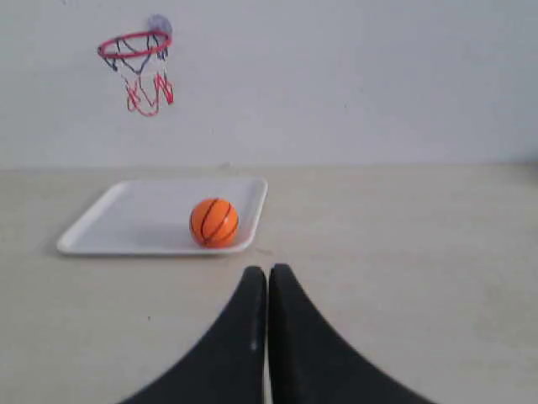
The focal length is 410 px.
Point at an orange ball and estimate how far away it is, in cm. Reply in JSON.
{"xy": [214, 222], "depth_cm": 48.2}
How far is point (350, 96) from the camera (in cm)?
64.5
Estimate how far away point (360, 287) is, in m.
0.426
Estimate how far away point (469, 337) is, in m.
0.359
